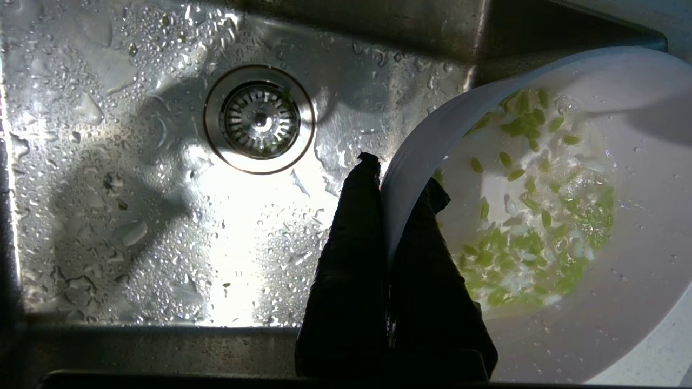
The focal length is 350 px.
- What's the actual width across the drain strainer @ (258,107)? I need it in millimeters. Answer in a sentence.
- The span of the drain strainer @ (258,107) from edge to edge is 115 millimeters.
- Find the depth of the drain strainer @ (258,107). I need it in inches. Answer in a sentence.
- The estimated depth of the drain strainer @ (258,107) from the camera is 14.9 inches.
